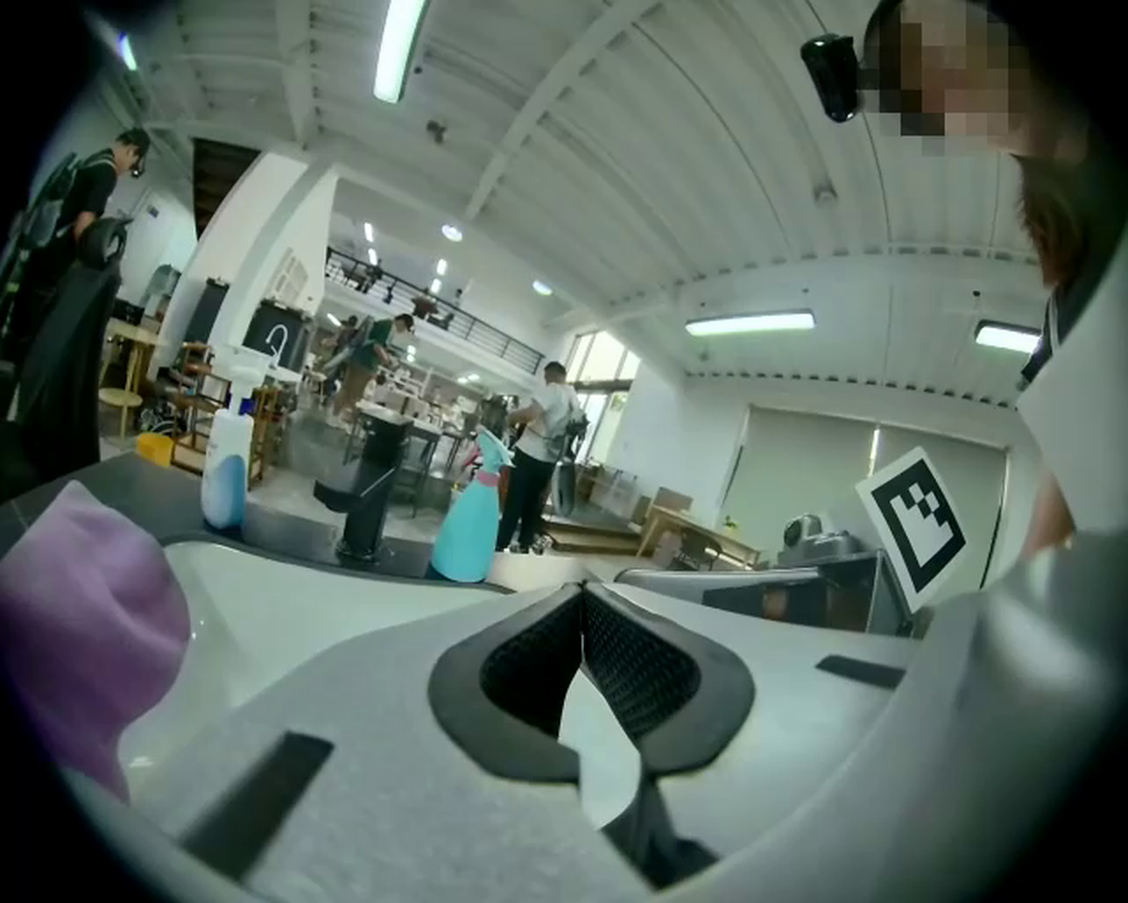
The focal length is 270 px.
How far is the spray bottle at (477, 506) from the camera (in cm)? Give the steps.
Physical span ≈ 6.3 cm
Opposite edges: (454, 499), (500, 514)
Span in pixels = √((500 − 454)² + (514 − 499)²) = 48 px
Distance from the camera = focal length × physical span / span in pixels = 270 × 6.3 / 48 = 35.4 cm
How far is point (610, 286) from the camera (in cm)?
272.0
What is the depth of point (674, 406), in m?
4.254
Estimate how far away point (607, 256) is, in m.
2.263
